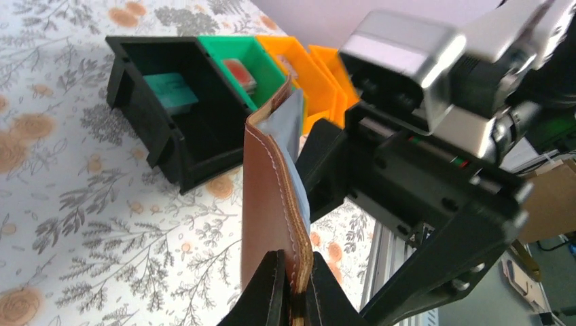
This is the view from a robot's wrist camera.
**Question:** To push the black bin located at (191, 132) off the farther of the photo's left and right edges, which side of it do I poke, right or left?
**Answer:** left

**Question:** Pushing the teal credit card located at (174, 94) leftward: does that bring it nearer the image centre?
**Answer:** no

